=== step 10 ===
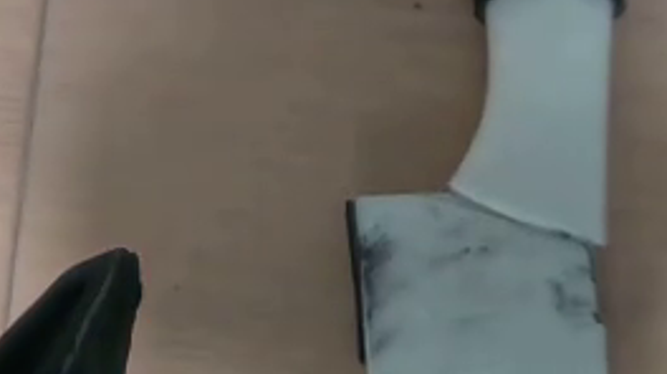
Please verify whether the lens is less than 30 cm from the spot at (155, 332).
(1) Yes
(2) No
1

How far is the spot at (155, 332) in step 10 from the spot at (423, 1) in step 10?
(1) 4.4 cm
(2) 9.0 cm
2

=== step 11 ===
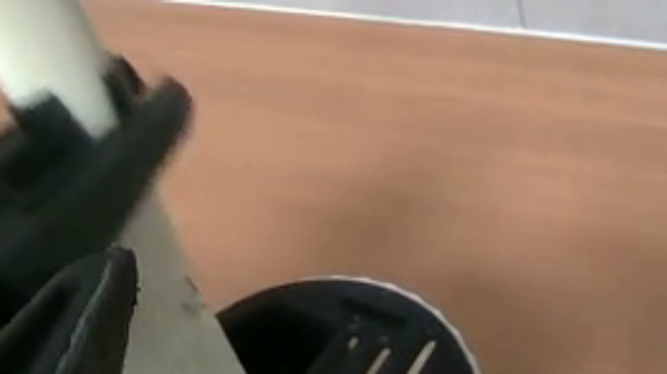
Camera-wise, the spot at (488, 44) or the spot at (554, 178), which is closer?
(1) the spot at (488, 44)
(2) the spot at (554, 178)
2

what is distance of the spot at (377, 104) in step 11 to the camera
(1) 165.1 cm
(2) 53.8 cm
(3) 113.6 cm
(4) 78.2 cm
4

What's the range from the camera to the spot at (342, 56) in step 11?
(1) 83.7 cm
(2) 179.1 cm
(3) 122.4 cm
1

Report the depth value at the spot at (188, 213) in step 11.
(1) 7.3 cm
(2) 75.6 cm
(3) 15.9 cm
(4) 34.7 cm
2

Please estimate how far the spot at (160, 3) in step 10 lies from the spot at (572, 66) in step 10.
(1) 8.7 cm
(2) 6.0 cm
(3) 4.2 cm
1

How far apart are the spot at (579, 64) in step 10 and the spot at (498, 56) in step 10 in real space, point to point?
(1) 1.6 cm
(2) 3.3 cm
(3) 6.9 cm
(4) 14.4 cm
1

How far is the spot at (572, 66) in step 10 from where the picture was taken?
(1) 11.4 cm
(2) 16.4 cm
2

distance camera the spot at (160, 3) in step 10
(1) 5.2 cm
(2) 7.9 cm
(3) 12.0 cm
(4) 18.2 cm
4

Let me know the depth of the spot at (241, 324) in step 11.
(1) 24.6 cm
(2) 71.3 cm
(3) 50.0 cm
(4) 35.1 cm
4

